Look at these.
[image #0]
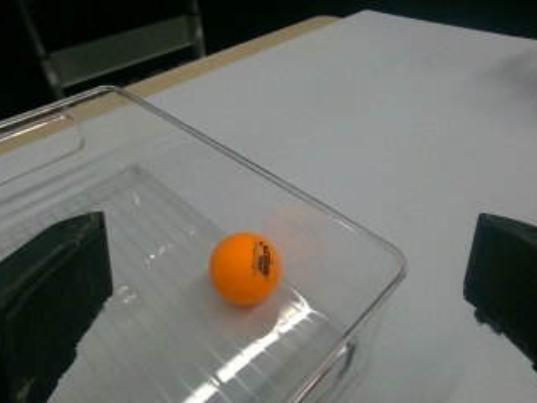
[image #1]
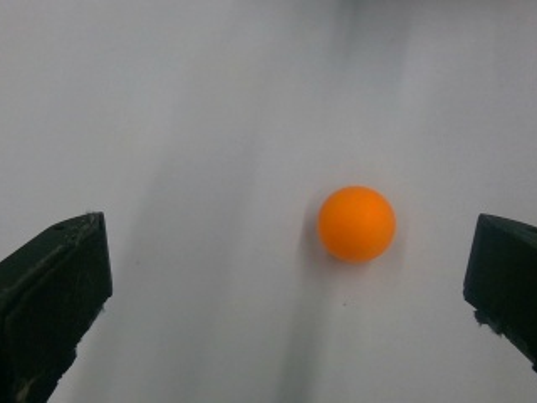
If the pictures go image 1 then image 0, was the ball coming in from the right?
yes
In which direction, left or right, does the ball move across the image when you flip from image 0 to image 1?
right
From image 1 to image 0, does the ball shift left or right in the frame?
left
